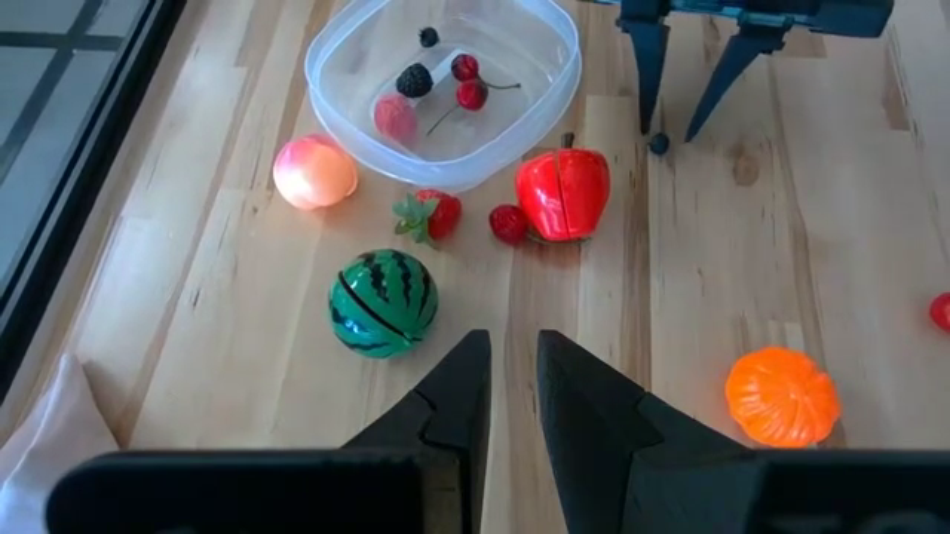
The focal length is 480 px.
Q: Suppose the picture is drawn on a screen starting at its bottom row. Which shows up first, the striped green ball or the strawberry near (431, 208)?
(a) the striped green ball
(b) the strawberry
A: a
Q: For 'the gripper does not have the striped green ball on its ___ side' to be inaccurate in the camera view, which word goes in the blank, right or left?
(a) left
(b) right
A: a
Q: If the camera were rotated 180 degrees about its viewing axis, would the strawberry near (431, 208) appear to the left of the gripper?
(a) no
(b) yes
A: a
